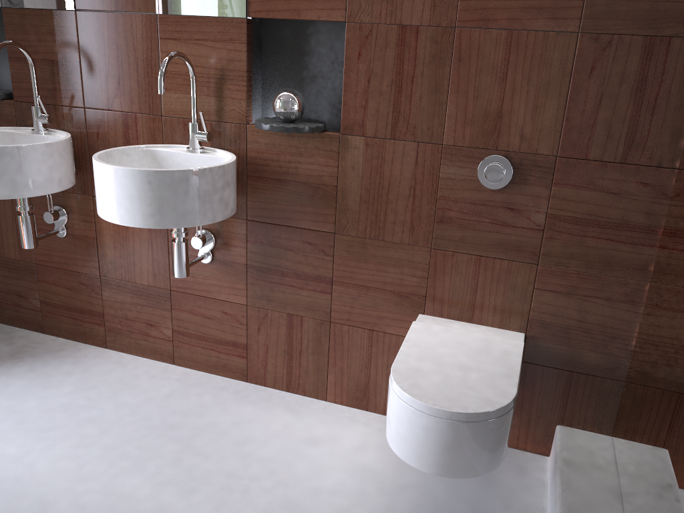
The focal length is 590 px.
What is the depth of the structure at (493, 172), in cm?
167.5
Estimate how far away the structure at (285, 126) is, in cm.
185.3
